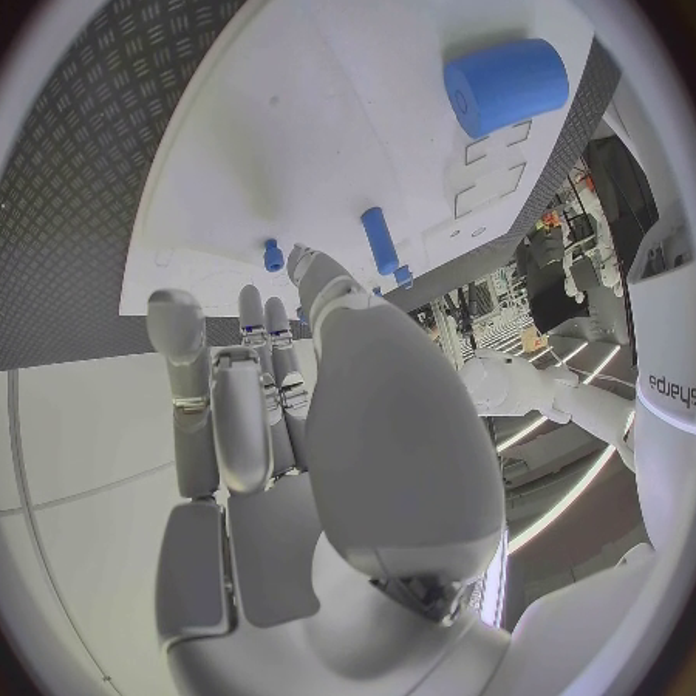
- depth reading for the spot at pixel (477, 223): 215 mm
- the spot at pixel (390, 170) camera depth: 114 mm
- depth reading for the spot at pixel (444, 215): 183 mm
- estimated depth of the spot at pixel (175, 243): 99 mm
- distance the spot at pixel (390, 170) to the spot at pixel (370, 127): 36 mm
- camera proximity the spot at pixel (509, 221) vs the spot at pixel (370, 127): the spot at pixel (370, 127)
